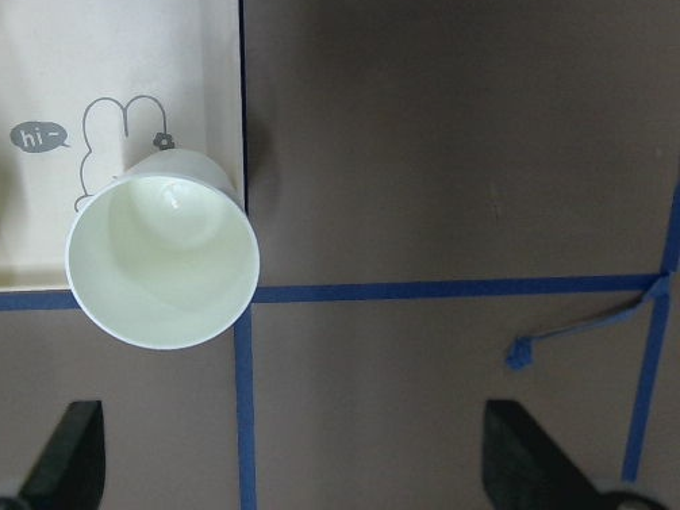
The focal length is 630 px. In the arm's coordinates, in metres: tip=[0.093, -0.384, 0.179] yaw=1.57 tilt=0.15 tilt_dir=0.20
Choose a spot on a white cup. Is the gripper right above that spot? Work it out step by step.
White cup: at (161, 256)
Where the gripper would land: (265, 208)
Error right in the image: about -0.056 m
Error up in the image: about -0.022 m
Image right, in the arm's axes = (cos(yaw), sin(yaw)) = (cos(1.57), sin(1.57)) = (0.001, 1.000)
Image up, in the arm's axes = (-sin(yaw), cos(yaw)) = (-1.000, 0.001)
Move = error right * image right + error up * image up = -0.056 * (0.001, 1.000) + (-0.022) * (-1.000, 0.001) = (0.022, -0.056) m
Target = tip + move = (0.093, -0.384) + (0.022, -0.056) = (0.115, -0.440) m
Length of the move = sqrt(0.022^2 + (-0.056)^2) = 0.060 m
Lined up (within 0.02 m)? 0.060 >= 0.02, so no
